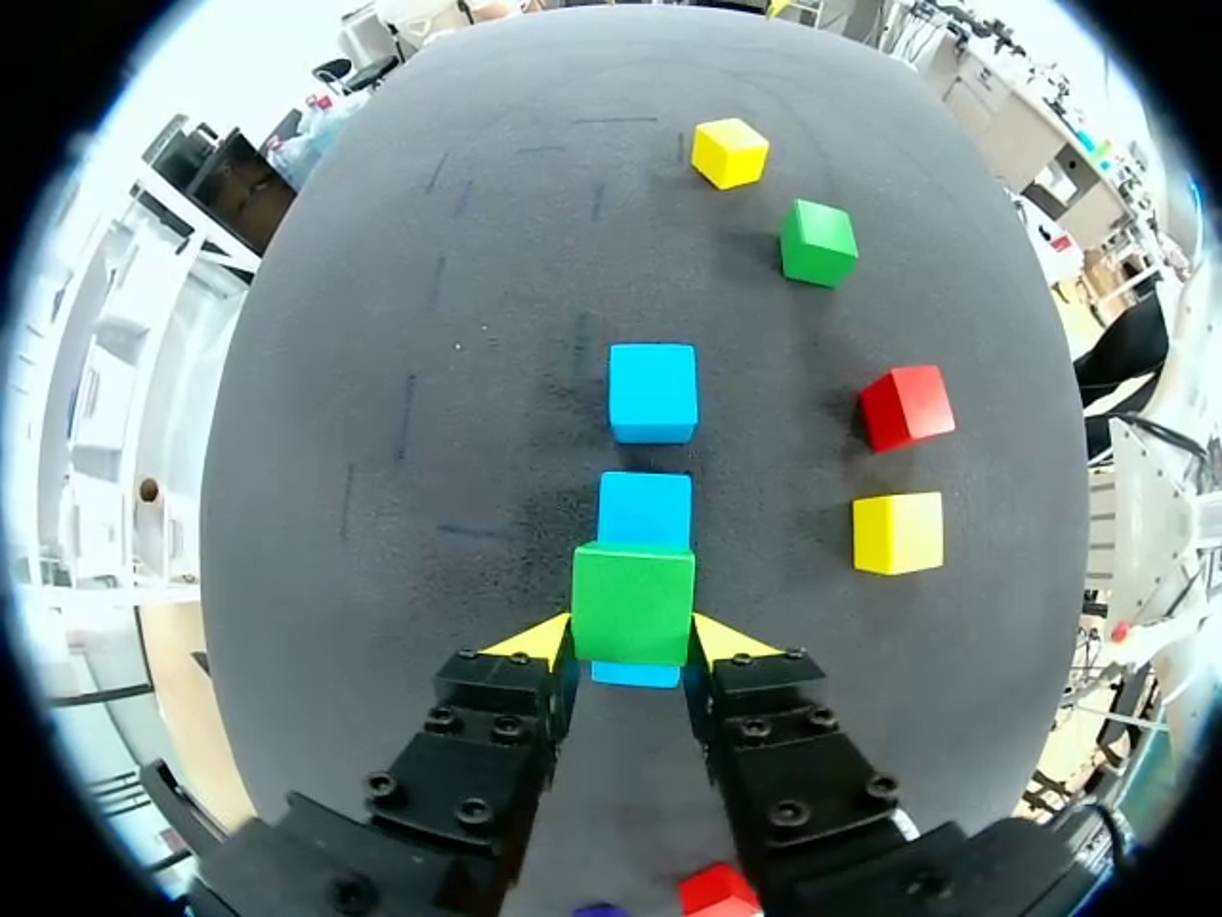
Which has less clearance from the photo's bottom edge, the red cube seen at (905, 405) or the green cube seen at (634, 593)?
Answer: The green cube.
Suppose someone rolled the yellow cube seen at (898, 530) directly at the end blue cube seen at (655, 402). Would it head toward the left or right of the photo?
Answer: Left.
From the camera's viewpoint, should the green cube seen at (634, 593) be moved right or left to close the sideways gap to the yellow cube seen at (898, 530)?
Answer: Right.
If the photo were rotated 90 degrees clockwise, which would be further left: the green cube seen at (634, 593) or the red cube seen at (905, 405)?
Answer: The green cube.
